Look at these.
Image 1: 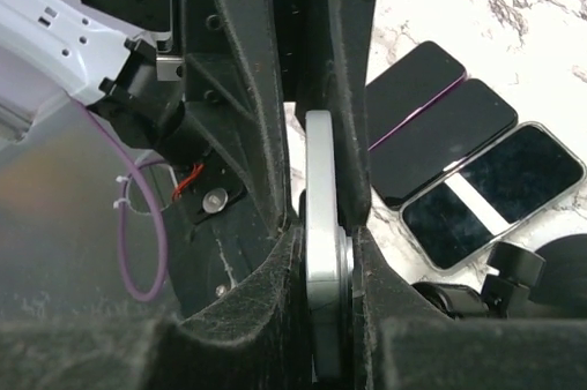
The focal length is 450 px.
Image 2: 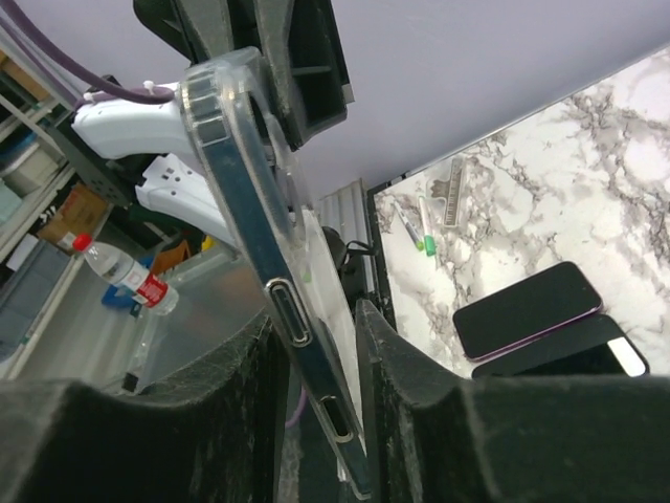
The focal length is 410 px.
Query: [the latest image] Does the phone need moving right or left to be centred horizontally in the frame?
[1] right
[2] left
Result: [2]
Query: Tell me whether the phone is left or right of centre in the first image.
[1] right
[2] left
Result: [1]
